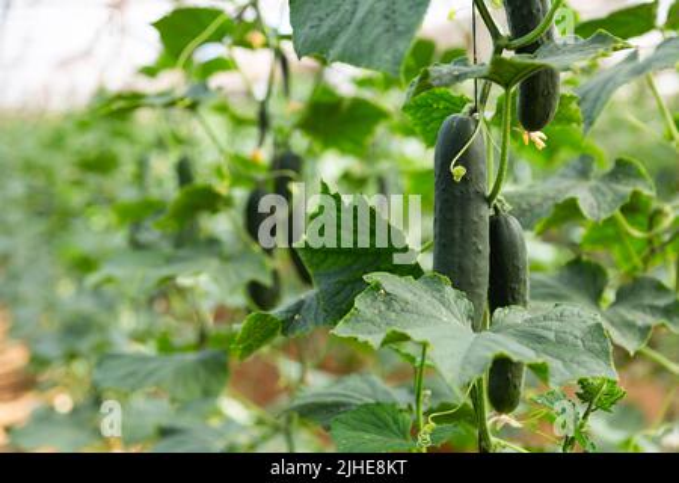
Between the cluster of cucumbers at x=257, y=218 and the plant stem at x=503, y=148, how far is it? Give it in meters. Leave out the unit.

0.592

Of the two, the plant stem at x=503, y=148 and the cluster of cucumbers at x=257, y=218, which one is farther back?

cluster of cucumbers

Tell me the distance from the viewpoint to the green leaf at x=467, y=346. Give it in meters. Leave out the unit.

0.754

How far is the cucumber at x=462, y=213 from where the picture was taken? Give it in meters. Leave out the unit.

0.834

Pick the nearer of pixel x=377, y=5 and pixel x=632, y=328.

pixel x=377, y=5

